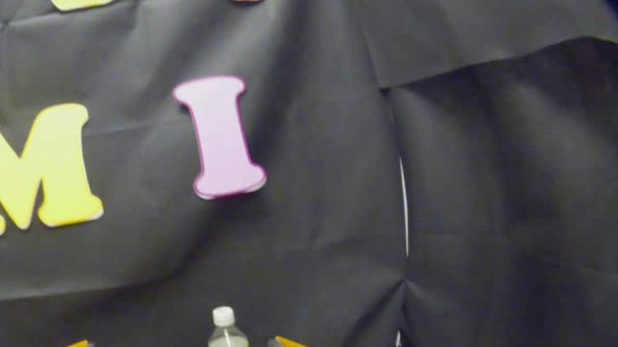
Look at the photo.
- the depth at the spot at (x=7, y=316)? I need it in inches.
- about 17.7 in
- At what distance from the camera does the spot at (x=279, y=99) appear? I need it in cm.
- about 82.2 cm
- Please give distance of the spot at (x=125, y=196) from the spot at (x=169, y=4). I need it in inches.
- about 23.0 in
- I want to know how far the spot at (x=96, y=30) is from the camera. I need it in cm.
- about 64.0 cm
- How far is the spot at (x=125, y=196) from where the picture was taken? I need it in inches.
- about 25.1 in
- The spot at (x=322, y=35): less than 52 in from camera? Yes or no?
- yes
